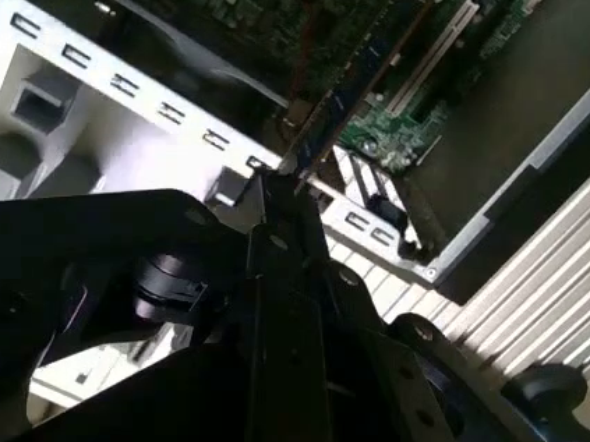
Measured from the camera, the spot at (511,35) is 376 millimetres away.
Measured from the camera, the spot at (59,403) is 540 millimetres away.
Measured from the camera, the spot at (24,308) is 70 millimetres away.
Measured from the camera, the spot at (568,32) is 326 millimetres away.
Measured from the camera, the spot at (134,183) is 424 millimetres away.
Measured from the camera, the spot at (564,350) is 522 millimetres away.
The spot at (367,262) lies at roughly 467 millimetres from the camera.
